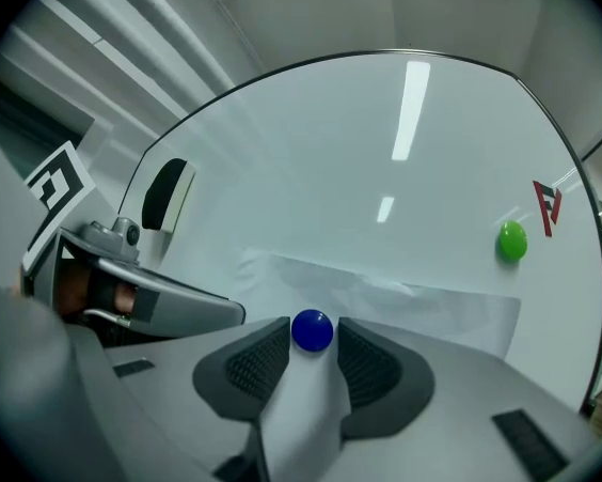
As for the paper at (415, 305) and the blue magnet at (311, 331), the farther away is the blue magnet.
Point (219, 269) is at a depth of 15.2 cm.
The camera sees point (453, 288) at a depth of 8.1 cm.
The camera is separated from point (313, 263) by 12.0 cm.
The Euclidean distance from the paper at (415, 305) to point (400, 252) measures 3.7 cm.
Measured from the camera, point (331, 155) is 13.9 cm away.
